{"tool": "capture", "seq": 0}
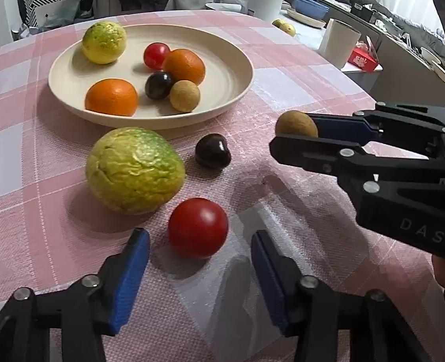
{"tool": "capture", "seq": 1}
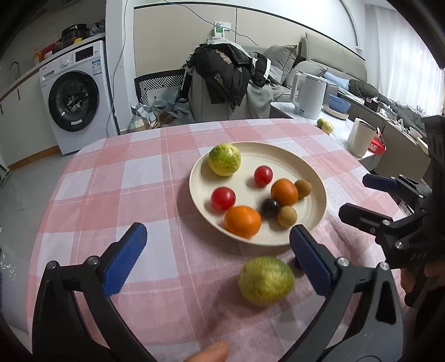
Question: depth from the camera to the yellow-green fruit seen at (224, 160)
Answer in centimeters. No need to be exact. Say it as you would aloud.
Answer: Twenty-four centimetres.

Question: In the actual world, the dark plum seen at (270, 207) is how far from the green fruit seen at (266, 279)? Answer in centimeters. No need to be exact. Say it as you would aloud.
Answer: Ten centimetres.

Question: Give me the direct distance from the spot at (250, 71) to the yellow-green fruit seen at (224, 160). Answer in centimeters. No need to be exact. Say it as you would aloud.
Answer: One hundred thirteen centimetres.

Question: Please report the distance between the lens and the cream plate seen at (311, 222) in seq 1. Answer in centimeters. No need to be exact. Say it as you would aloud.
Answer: Nineteen centimetres.

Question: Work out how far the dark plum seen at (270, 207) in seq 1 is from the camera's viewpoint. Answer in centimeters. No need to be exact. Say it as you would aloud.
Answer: Twenty centimetres.

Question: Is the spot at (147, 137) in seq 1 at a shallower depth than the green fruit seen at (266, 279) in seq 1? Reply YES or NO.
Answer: NO.

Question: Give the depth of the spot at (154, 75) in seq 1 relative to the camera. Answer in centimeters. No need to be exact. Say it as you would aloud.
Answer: One hundred thirty-eight centimetres.

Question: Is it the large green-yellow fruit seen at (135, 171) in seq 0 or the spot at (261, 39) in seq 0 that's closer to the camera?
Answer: The large green-yellow fruit seen at (135, 171) in seq 0.

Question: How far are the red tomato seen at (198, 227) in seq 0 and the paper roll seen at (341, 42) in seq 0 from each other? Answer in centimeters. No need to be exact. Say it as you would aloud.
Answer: Sixty-five centimetres.

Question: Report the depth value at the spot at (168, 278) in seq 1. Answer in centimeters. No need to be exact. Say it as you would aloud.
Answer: Fifteen centimetres.

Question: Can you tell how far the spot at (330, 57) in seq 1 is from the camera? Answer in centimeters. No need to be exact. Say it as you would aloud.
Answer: One hundred fifty-eight centimetres.

